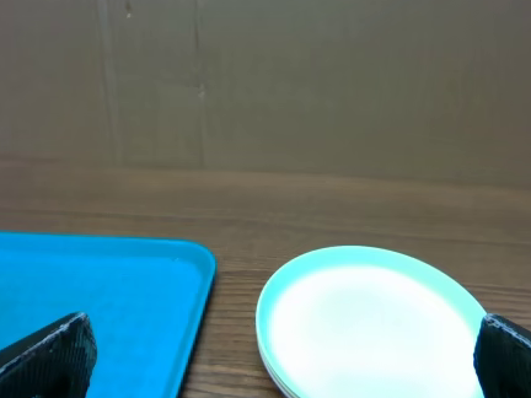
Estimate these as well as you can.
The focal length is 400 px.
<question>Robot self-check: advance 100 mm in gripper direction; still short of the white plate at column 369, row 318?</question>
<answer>yes</answer>
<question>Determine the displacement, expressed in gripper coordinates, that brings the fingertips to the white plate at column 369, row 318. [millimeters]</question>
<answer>71 mm to the right; 165 mm down; 186 mm forward</answer>
